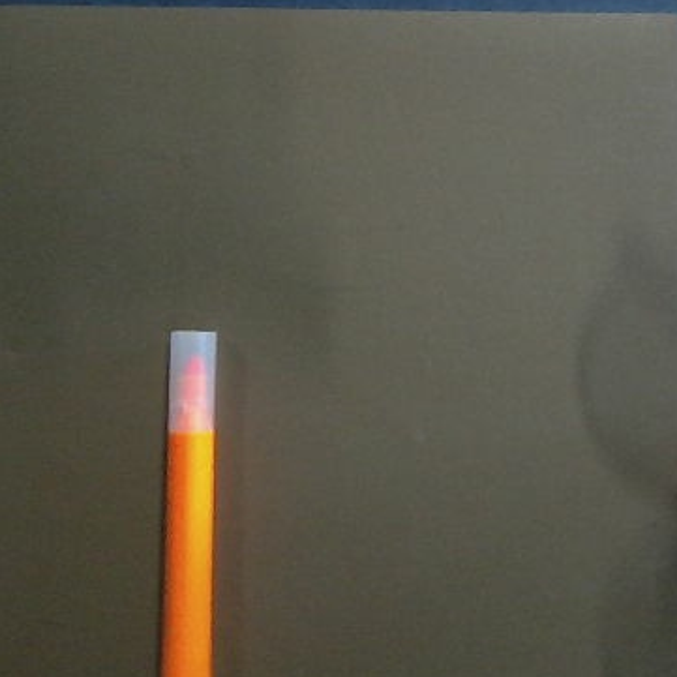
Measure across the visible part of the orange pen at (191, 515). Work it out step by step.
Actual span ≈ 1.6 cm
Edge pixels: (165, 515), (212, 516)
Apparent span = √((212 - 165)² + (516 - 515)²) = 47 px
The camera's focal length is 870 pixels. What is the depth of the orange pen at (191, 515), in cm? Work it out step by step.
Distance = focal length · actual span / apparent span = 870 · 1.6 / 47 = 29.6 cm
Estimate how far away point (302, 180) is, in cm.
33.0
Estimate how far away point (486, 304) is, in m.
0.328
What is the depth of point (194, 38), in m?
0.334
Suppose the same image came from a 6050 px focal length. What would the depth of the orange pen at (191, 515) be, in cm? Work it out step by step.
Distance = focal length · actual span / apparent span = 6050 · 1.6 / 47 = 206.0 cm
